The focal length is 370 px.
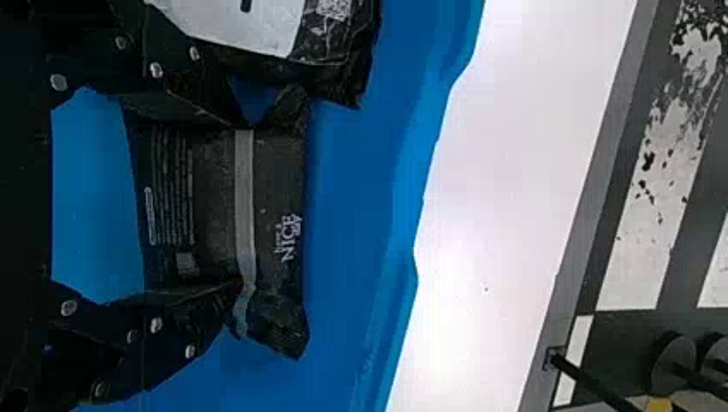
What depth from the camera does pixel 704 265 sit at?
5.397ft

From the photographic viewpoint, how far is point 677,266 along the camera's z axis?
5.184ft

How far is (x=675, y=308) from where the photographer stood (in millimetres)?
1644

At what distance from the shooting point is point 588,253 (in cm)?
137.5

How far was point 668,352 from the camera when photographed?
1.674 m

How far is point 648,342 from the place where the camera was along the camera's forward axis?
1627mm

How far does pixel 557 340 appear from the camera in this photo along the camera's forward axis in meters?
1.408

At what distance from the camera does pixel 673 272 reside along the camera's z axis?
1.578 metres
